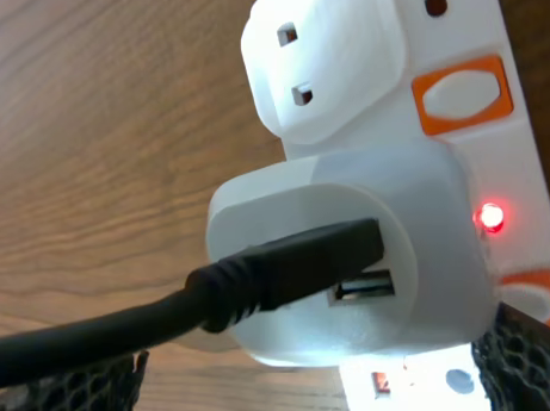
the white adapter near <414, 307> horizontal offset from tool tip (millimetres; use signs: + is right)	+25
